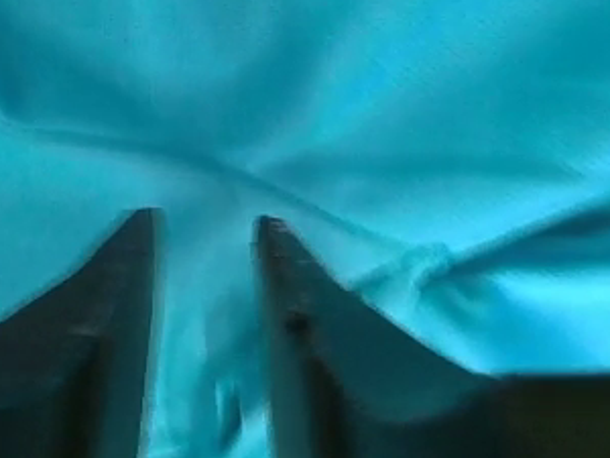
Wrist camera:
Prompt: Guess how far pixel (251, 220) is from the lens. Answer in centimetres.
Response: ~18.0 cm

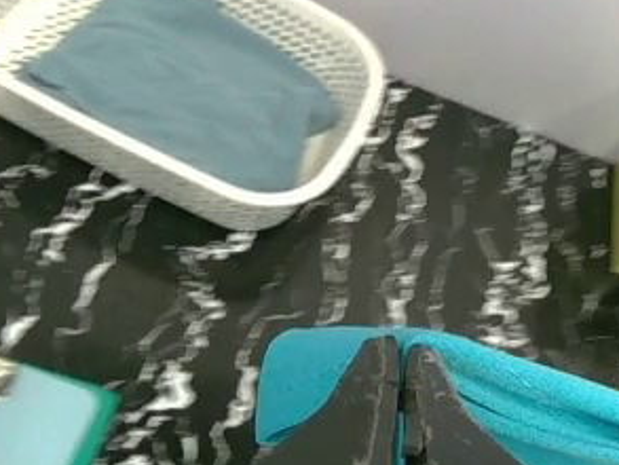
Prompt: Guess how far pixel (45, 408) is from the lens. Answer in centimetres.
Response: ~61.9 cm

